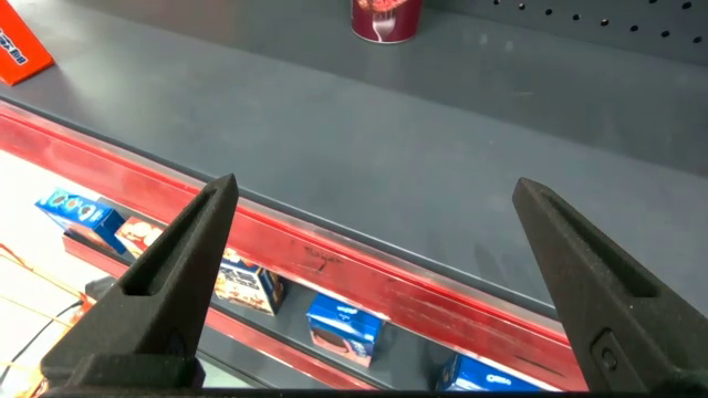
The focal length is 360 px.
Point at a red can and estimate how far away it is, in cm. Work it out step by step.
Position in the image: (384, 18)
Edges: (352, 21), (417, 21)
Size in pixels = 417 − 352 = 65 px
Actual size ≈ 6.3 cm
Depth = focal length × actual size / size in pixels = 360 × 6.3 / 65 = 34.9 cm
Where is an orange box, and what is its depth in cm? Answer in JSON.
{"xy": [25, 59], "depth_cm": 30.0}
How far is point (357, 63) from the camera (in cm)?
33.1
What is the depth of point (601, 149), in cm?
28.4
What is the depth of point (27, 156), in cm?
30.0
